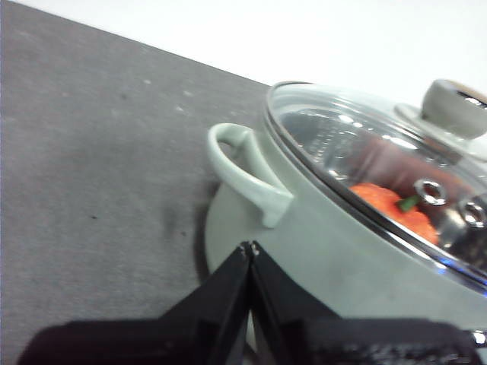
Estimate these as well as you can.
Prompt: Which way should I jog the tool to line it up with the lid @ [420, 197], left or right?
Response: right

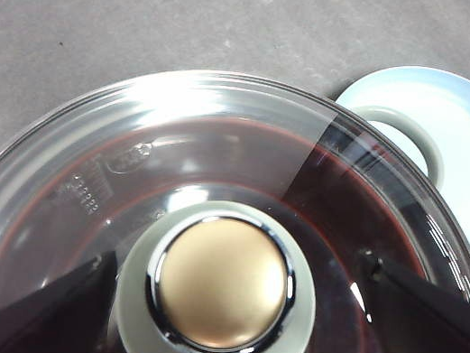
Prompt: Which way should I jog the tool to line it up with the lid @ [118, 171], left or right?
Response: left

